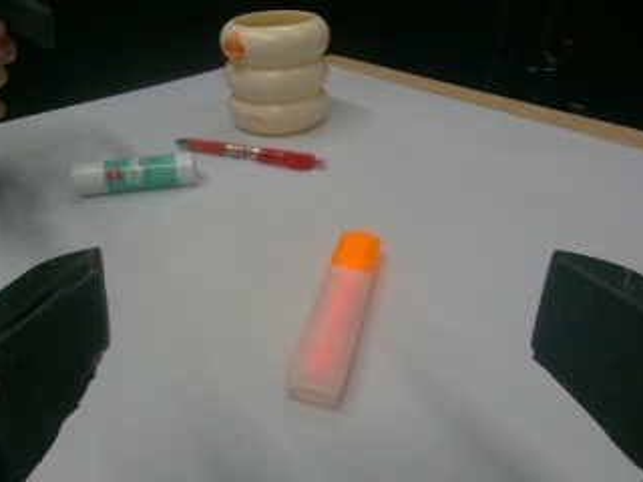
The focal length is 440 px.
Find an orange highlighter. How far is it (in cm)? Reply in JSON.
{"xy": [320, 362], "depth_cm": 19.5}
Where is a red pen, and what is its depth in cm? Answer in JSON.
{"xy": [292, 159], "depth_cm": 37.0}
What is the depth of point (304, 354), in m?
0.201
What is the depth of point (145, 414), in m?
0.196
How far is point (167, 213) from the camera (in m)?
0.328
